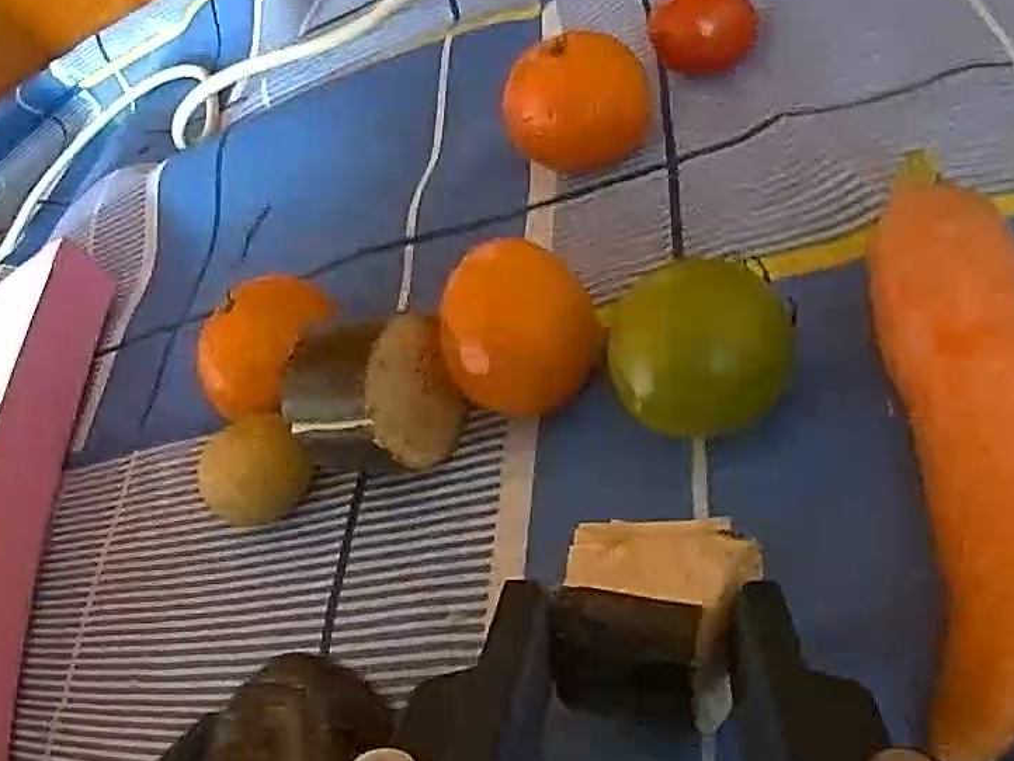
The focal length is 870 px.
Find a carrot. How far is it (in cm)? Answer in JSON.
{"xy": [950, 285], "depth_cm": 13.3}
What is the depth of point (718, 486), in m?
0.156
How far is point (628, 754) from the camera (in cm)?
12.9
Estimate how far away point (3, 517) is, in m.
0.203
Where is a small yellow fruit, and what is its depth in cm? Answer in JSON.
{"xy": [254, 469], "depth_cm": 18.1}
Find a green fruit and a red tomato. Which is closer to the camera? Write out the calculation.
Green fruit: at (700, 336), depth ≈ 14.8 cm
Red tomato: at (700, 25), depth ≈ 22.2 cm
Compare the depths: 14.8 < 22.2
Closer to the camera: green fruit
